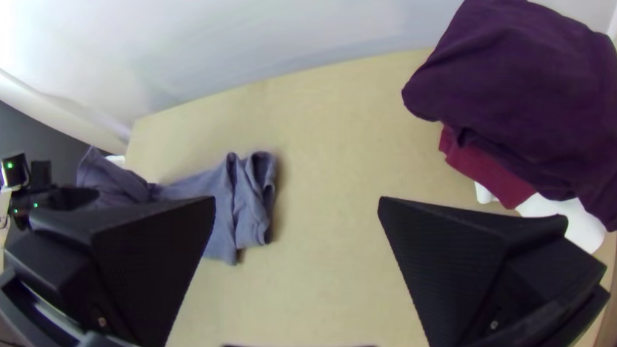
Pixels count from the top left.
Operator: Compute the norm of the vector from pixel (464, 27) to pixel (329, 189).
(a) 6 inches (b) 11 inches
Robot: b
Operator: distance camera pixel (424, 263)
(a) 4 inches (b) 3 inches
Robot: b
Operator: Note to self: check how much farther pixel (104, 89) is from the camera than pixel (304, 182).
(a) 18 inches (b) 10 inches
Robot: b
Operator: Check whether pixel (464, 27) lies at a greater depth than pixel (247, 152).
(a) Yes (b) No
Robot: b
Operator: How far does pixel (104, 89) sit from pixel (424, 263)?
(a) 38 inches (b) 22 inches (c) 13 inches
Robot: a
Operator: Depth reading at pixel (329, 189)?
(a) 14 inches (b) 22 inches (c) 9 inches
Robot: a
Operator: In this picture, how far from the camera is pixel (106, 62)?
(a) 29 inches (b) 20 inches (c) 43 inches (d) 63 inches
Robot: b
